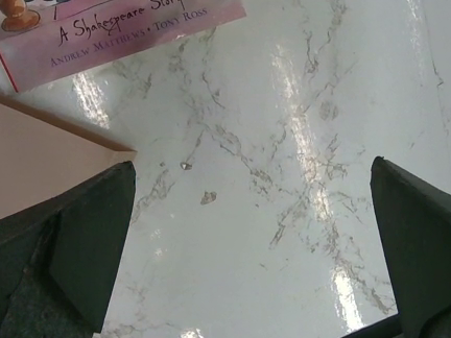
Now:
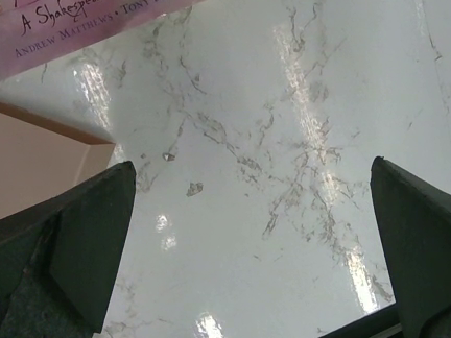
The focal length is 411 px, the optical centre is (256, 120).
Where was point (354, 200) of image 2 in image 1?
[357, 215]
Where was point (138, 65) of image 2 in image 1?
[163, 78]
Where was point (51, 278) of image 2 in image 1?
on the gripper
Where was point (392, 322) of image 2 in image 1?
[388, 335]
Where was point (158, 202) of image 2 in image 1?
[173, 209]
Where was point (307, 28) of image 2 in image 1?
[321, 51]
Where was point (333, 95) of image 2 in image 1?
[342, 114]
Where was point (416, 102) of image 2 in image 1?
[418, 124]
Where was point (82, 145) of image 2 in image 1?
[109, 151]
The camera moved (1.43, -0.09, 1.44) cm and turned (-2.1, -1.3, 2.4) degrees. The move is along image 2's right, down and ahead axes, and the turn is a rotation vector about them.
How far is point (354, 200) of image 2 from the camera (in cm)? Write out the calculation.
Same point in image 1: (357, 215)
Lens distortion: small
Corrected for the turn = (357, 215) rotated by (2.1, 1.3, -2.4) degrees = (370, 195)
Shift in x = 370 − 354 = 16 px
Pixels from centre = 370 − 256 = 114 px
Depth = (focal length × move right − pixels from centre × move ahead) ÷ shift = (411 × 1.43 − 114 × 1.44) ÷ 16 = (587.73 − 164.16) ÷ 16 = 423.57 ÷ 16 = 26.5 cm
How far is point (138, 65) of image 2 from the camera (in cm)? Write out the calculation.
Same point in image 1: (163, 78)
Lens distortion: small
Corrected for the turn = (163, 78) rotated by (2.1, 1.3, -2.4) degrees = (170, 67)
Shift in x = 170 − 138 = 32 px
Pixels from centre = 170 − 256 = -86 px
Depth = (focal length × move right − pixels from centre × move ahead) ÷ shift = (411 × 1.43 − (-86) × 1.44) ÷ 32 = (587.73 − (-123.84)) ÷ 32 = 711.57 ÷ 32 = 22.2 cm
